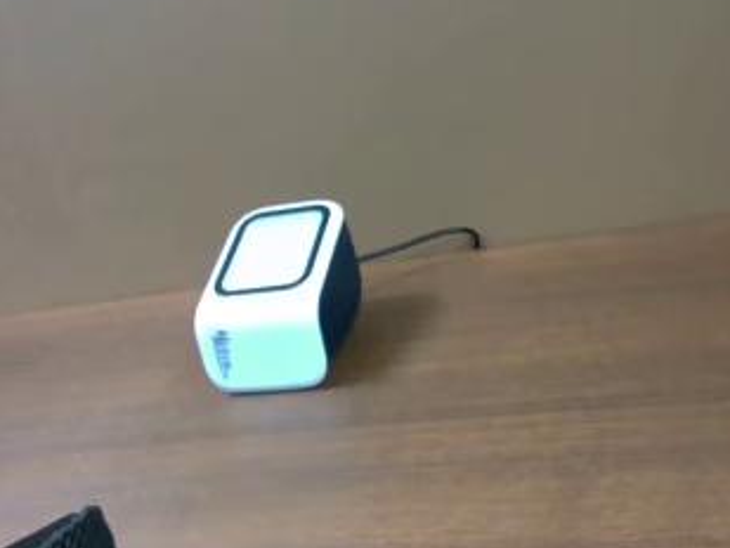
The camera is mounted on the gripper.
So which is further, the surface at (x=343, y=119) or the surface at (x=154, y=490)? surface at (x=343, y=119)
Has the surface at (x=135, y=168) got more than 50 cm of space between it and the camera? yes
Which object lies further away from the lens, the surface at (x=440, y=471) or the surface at (x=121, y=327)? surface at (x=121, y=327)
What depth would a depth sensor at the camera report for the surface at (x=324, y=194)? I need it in centimeters. Digits only. 65.8
From the camera, how far is the surface at (x=317, y=34)? I need it in centimeters. Digits only. 59.4
distance from the surface at (x=317, y=34) to the surface at (x=121, y=327)? I need it in centimeters. Digits only. 30.6
Between the surface at (x=343, y=119) and the surface at (x=135, y=168), how far is it? I need it in centimeters. Digits only. 19.3
